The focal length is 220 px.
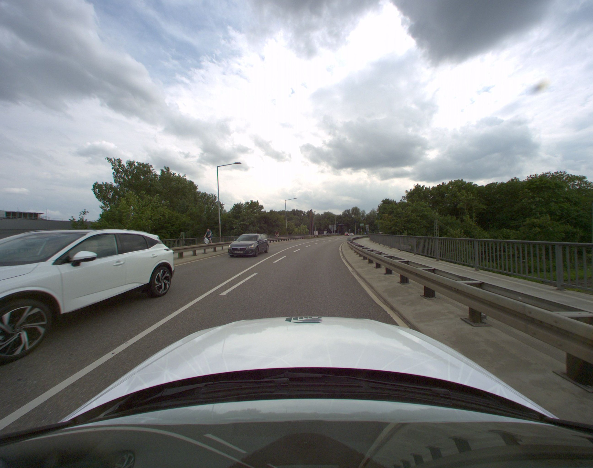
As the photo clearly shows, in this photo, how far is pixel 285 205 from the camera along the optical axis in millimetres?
47993

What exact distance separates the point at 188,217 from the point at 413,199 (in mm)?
67342

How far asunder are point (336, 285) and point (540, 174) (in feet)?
306

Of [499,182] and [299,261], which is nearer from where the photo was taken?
[299,261]

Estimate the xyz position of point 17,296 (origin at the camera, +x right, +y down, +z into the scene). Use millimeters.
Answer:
(-3481, 781, 2726)

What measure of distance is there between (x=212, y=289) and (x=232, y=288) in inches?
19.5

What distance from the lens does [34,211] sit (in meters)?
79.0

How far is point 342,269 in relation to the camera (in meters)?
8.96

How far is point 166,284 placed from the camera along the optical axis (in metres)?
5.60

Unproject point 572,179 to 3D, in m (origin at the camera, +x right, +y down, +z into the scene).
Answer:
(73.56, -14.35, 60.12)

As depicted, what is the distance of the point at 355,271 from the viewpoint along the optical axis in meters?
8.51

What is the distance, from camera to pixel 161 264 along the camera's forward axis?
5.32 metres

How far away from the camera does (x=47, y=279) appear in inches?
119

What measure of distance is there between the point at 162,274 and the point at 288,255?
920 cm

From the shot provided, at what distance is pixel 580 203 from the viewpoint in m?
55.6

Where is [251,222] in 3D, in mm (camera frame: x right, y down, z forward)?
(-10224, -2134, 46189)

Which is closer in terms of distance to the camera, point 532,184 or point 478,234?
point 478,234

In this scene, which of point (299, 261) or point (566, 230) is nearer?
point (299, 261)

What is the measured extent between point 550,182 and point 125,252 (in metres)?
83.3

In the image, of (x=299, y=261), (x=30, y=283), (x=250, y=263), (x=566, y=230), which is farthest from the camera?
(x=566, y=230)

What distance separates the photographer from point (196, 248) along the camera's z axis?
13550 millimetres

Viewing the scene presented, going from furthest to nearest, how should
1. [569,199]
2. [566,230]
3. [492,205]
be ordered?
[492,205]
[569,199]
[566,230]

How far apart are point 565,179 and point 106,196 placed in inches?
4950
